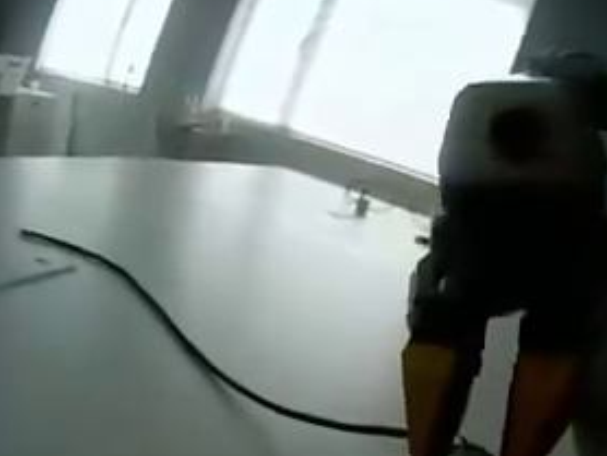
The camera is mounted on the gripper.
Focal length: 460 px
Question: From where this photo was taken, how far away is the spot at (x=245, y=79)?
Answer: 2.88 metres, roughly.

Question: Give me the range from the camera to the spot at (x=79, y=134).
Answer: I'd estimate 1.60 metres.

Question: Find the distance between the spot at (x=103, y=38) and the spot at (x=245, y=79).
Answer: My estimate is 1.73 metres.

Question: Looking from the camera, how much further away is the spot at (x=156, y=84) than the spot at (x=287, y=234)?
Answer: 2.24 metres, approximately.

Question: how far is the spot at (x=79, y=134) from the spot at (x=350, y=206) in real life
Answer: ~1.08 metres

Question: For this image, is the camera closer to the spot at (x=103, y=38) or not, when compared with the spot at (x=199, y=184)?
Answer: No

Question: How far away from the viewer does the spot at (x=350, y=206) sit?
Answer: About 1.53 metres from the camera.

